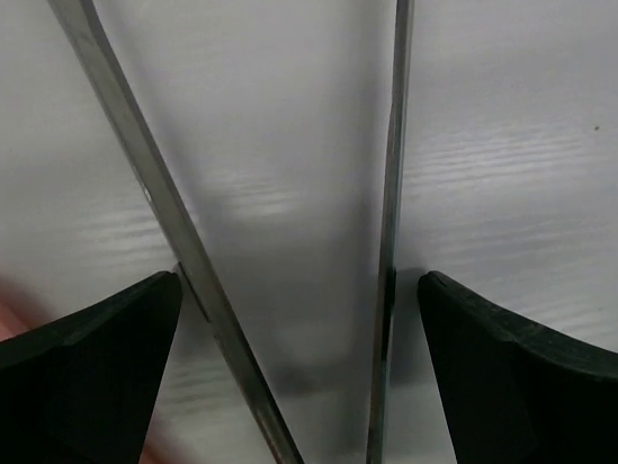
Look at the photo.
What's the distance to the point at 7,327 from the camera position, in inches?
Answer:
5.9 in
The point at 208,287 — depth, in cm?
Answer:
15.1 cm
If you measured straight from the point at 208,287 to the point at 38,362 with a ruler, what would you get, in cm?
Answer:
7.6 cm
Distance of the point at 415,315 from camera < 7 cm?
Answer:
no
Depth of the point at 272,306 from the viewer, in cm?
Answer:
15.1 cm
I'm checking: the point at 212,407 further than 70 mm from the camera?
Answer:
yes
